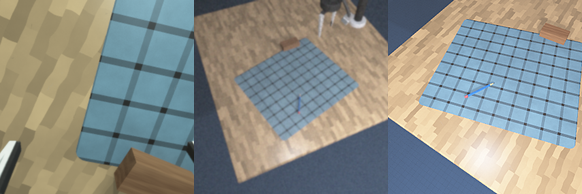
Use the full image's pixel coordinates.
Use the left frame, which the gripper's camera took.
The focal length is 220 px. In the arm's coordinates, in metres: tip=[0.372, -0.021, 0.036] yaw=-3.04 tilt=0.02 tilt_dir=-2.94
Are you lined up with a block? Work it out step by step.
Block: at (156, 181)
Going straight down, the gripper lands at: (92, 68)
Offset right in the picture ≈ 0.074 m
Offset up in the picture ≈ -0.128 m
Picture right, in the arm's axes = (cos(yaw), sin(yaw)) = (cos(-3.04), sin(-3.04)) = (-0.995, -0.101)
Picture up, in the arm's axes = (-sin(yaw), cos(yaw)) = (0.101, -0.995)
Move = offset right · picture right + offset up · picture up = 0.074 · (-0.995, -0.101) + (-0.128) · (0.101, -0.995) = (-0.087, 0.120) m
Goal = tip + move = (0.372, -0.021) + (-0.087, 0.120) = (0.285, 0.099) m
Distance to move = √((-0.087)² + 0.120²) = 0.148 m
Lined up (within 0.02 m)? 0.148 ≥ 0.02, so no
